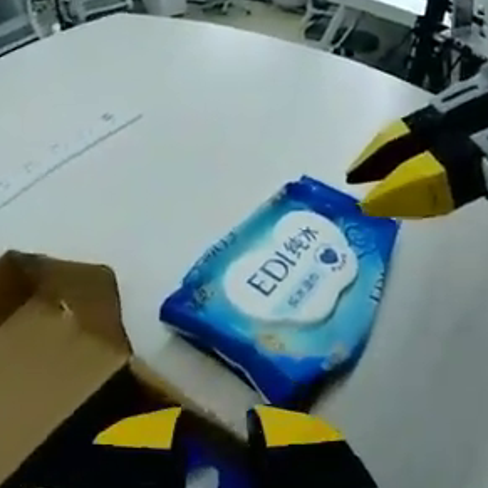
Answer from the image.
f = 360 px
Q1. How wide must the gripper open to fit around the blue soft wipes pack (inches)? Tell me briefly.
A1. Maybe 5 inches.

Q2. ok so the blue soft wipes pack and the white round table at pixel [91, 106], which one is further away from the camera in this shot
Tell me briefly.
A2. The white round table is farther.

Q3. Measure the white round table to the blue soft wipes pack at pixel [284, 282], straight line. Use inches. Tell me briefly.
A3. They're about 16 inches apart.

